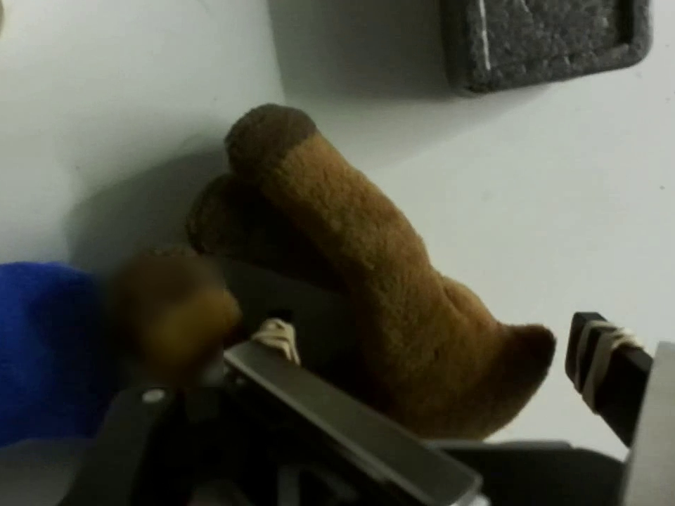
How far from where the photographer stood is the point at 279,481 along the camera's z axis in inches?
3.84

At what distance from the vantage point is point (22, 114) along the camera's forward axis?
174 millimetres

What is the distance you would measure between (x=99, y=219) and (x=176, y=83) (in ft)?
0.186

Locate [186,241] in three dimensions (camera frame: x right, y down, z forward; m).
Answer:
(-0.055, -0.004, 0.188)

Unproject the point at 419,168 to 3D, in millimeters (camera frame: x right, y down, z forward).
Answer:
(29, -30, 180)

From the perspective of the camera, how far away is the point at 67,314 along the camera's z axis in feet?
0.556

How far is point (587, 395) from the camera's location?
15.1 cm

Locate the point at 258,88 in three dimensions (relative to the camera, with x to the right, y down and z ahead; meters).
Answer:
(-0.026, -0.055, 0.172)

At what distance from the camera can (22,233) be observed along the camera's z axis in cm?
18.7

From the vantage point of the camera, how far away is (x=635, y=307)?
199mm

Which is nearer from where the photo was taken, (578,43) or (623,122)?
(578,43)

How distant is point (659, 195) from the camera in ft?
0.607

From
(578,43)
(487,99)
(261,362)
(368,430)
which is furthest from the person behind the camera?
(487,99)

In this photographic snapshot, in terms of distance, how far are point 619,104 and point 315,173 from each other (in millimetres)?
110

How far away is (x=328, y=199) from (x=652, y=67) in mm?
120

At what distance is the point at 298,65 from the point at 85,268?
0.108m

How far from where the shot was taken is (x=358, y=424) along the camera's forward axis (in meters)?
0.088

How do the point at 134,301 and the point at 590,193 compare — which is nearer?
the point at 134,301

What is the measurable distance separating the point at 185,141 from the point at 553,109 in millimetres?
125

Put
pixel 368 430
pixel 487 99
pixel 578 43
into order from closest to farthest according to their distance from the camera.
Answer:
pixel 368 430
pixel 578 43
pixel 487 99

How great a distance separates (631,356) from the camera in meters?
0.132

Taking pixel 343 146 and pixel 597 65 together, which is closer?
pixel 597 65
